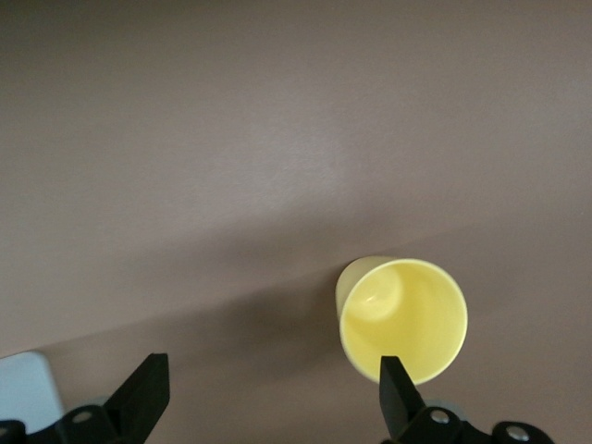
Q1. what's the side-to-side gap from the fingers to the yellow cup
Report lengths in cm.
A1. Right by 9.1 cm.

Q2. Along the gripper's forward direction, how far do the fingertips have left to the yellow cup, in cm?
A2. Roughly 11.8 cm.

